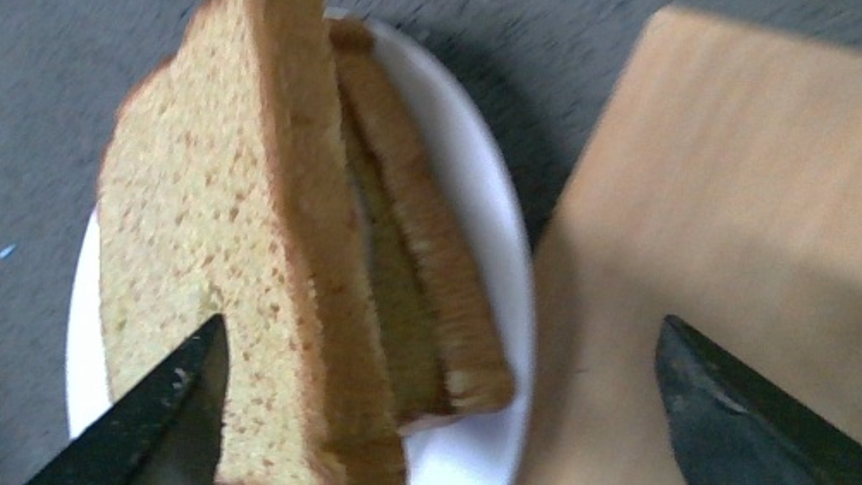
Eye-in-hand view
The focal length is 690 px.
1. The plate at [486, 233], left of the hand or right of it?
Right.
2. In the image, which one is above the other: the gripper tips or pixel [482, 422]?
The gripper tips.
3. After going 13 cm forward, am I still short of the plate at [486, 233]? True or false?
False.
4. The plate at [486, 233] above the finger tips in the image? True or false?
True.
